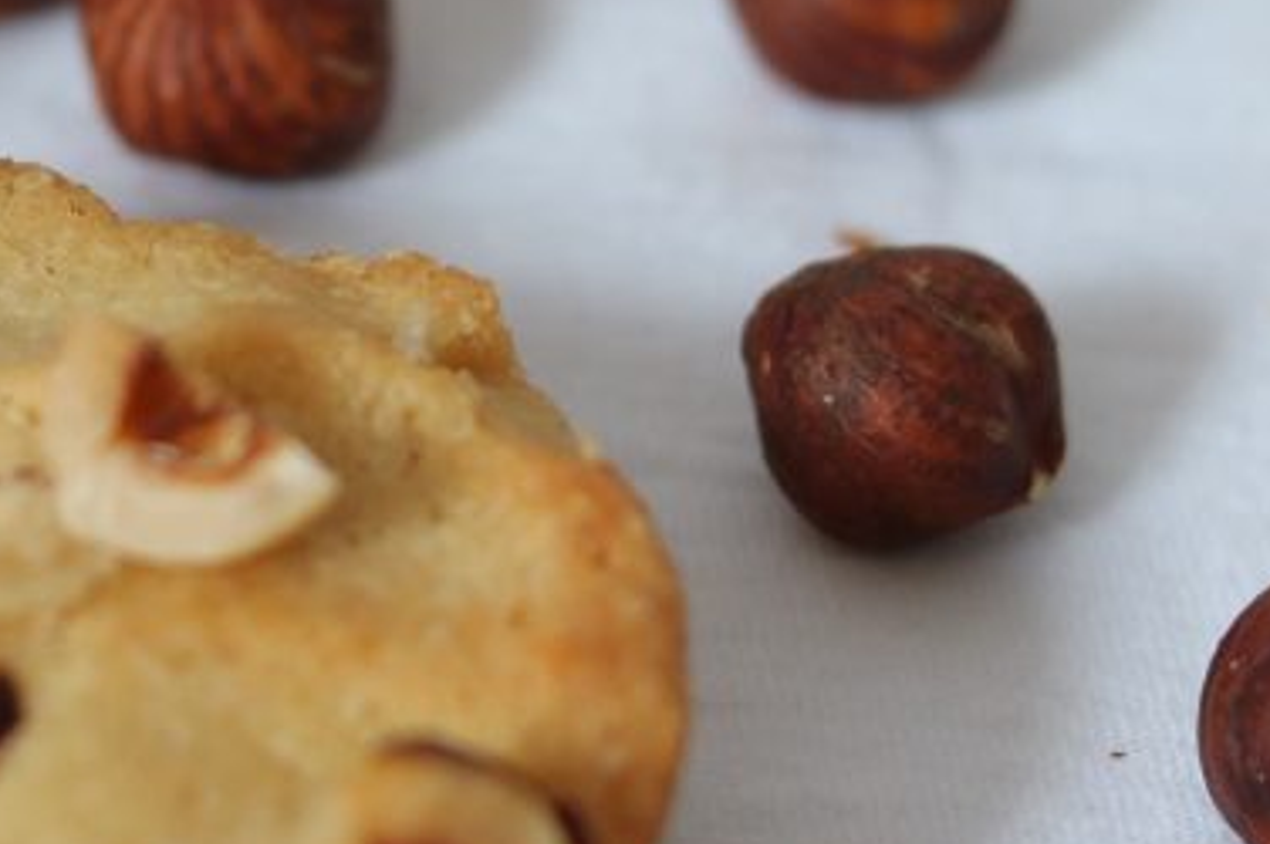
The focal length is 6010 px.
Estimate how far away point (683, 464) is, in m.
0.284
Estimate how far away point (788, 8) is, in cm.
30.7
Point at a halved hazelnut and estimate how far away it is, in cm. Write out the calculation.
Location: (170, 457)
Edge pixels: (48, 386), (292, 535)
Size in the image = √((292 - 48)² + (535 - 386)²) = 286 px
True size ≈ 1.2 cm
Depth = focal length × true size / size in the image = 6010 × 1.2 / 286 = 25.2 cm
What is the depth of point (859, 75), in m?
0.307
